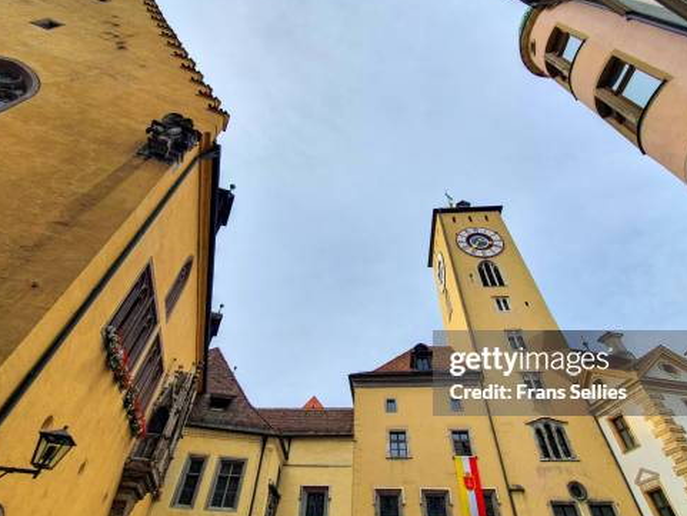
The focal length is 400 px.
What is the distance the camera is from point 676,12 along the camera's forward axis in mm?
6671

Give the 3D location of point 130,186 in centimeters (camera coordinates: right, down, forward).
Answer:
(-437, -146, 848)

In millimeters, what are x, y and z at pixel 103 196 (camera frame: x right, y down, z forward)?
(-4611, -1176, 7939)

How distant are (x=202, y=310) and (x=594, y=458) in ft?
58.5

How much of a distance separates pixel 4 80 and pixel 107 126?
2.86 meters

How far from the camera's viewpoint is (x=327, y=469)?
58.9 feet

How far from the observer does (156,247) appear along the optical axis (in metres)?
9.65

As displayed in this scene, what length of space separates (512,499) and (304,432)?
30.7 ft

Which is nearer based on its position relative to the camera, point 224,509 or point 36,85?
point 36,85

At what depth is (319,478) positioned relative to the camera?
58.0ft

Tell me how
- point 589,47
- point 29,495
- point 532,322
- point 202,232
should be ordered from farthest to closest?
point 532,322
point 202,232
point 589,47
point 29,495

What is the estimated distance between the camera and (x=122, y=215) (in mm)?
7693

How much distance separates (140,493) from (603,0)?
697 inches

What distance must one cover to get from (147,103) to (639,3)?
12070 mm

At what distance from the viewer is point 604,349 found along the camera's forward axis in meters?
20.3

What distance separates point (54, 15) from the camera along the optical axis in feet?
43.3

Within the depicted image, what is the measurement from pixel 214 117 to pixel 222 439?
41.2 feet

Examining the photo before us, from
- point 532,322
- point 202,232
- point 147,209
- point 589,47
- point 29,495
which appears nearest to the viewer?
point 29,495

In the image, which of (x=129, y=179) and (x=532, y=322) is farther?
(x=532, y=322)

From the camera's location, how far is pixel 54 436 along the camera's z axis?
5762 mm

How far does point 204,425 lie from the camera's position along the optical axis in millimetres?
16924

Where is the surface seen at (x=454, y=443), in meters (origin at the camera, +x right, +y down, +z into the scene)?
(5.12, 8.51, 18.24)

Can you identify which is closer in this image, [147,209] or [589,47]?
[147,209]
